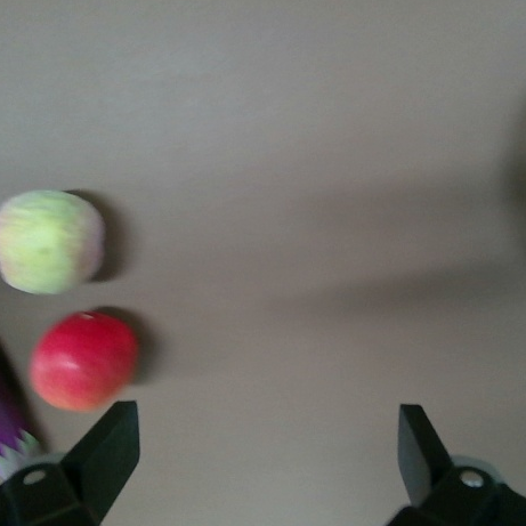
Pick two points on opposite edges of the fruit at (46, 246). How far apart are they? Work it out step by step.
Actual span ≈ 7.6 cm
Opposite edges: (46, 191), (46, 293)
Span in pixels = 293 − 191 = 102 px
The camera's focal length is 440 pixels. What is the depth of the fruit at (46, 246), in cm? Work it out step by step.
Depth = focal length × actual span ÷ span in pixels = 440 × 7.6 ÷ 102 = 32.8 cm
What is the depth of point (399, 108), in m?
0.329
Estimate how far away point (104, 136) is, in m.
0.348
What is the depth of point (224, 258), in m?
0.368
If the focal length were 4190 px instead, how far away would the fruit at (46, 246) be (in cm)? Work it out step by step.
Depth = focal length × actual span ÷ span in pixels = 4190 × 7.6 ÷ 102 = 312.2 cm
